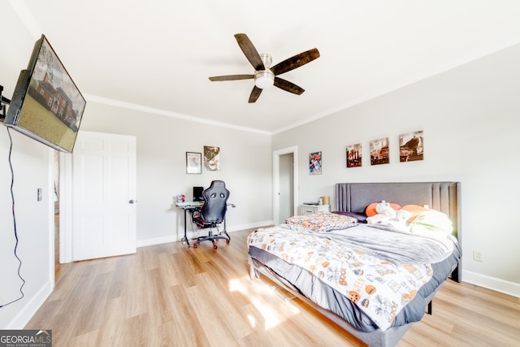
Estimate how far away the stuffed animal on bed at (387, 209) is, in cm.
263.3
